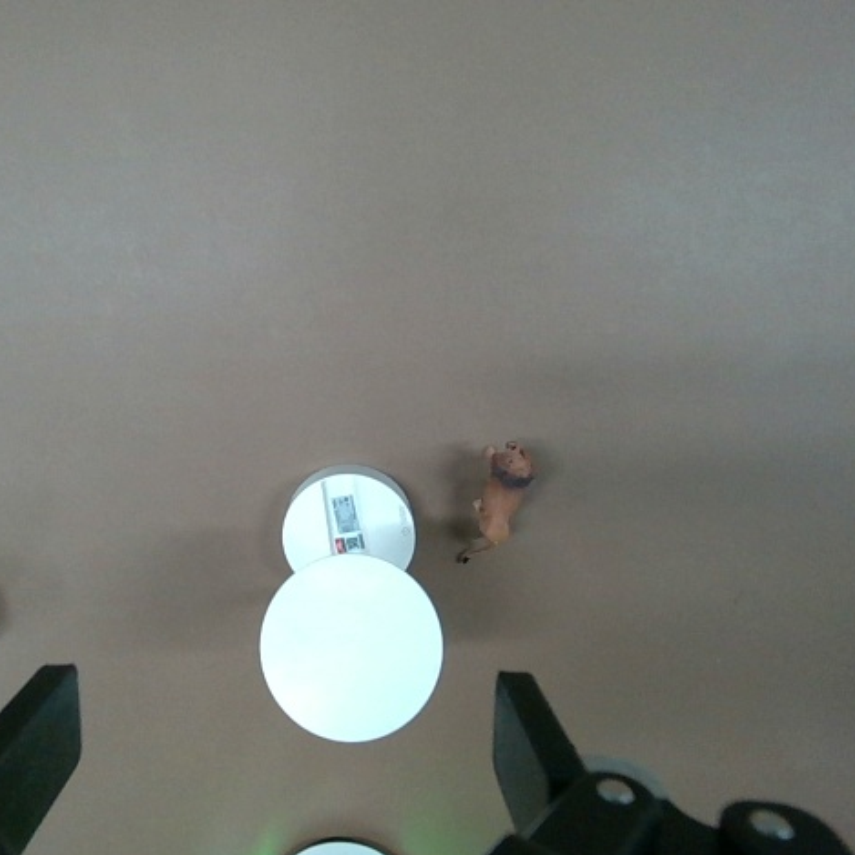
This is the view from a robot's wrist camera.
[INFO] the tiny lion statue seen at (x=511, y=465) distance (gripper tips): 43 cm
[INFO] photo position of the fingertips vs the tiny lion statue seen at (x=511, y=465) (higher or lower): lower
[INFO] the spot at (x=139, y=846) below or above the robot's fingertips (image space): below
